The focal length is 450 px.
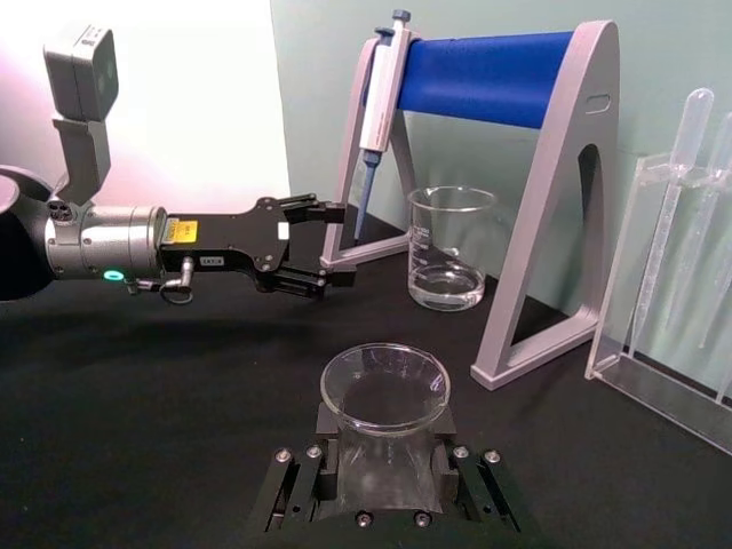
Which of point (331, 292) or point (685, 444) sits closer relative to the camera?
point (685, 444)

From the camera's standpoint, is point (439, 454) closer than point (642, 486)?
Yes

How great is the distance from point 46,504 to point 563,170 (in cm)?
41.4

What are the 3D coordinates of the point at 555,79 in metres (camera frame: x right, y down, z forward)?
(0.138, -0.141, 0.322)

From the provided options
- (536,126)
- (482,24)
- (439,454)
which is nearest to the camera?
(439,454)

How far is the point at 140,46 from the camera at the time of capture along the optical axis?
0.820 m

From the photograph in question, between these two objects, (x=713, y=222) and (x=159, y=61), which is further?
(x=159, y=61)

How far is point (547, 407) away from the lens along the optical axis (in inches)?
13.96

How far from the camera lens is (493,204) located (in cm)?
45.2

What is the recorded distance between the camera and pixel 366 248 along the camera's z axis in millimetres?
622

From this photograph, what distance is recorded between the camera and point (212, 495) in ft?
0.945

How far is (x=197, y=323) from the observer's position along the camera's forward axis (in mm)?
476

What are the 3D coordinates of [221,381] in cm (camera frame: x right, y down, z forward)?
(-12.3, 9.3, 39.0)

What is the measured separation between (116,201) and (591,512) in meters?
0.963

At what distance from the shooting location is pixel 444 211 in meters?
0.437

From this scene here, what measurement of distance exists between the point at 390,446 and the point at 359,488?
0.017 meters

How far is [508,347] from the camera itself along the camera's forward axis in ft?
1.214

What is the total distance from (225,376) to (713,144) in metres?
0.401

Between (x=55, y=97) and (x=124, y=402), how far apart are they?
240 millimetres

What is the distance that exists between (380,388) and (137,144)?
0.908 metres

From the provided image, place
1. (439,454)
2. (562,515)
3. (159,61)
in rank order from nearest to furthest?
(439,454) < (562,515) < (159,61)

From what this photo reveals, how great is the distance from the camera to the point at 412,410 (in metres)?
0.163

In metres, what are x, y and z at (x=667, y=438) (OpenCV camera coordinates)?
(0.220, 0.119, 0.323)
